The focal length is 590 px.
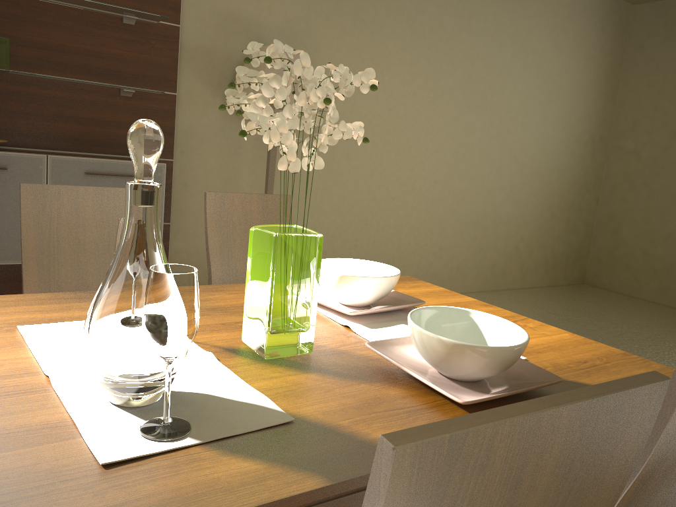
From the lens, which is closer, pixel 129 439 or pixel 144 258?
pixel 129 439

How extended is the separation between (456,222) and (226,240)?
3.50m

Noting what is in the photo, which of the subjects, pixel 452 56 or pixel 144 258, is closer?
pixel 144 258

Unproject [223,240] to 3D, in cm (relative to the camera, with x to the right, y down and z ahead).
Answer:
(-41, -5, 210)

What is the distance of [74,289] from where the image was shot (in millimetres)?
1792

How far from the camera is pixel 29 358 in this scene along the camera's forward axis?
1.04 m

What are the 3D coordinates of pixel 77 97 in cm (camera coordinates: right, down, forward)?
(-148, -89, 332)

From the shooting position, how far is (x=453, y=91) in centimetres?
495

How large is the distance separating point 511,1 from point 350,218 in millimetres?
2442

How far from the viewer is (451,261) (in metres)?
5.34

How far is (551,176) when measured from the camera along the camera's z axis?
590 centimetres

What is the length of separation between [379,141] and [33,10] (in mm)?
2488

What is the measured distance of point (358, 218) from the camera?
4653mm

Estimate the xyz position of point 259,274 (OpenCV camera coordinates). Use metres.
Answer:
(-0.15, 0.04, 1.15)

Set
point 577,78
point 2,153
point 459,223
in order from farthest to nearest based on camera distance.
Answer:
1. point 577,78
2. point 459,223
3. point 2,153

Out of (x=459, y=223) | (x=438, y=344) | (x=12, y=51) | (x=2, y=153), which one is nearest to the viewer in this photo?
(x=438, y=344)

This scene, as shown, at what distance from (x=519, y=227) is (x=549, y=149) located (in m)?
0.83

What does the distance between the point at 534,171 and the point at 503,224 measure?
2.07 ft

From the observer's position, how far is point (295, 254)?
1.13 m

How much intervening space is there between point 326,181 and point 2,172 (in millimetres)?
2190

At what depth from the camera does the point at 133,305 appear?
0.83 m

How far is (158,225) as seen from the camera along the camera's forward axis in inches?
34.1

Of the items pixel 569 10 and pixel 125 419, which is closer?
pixel 125 419
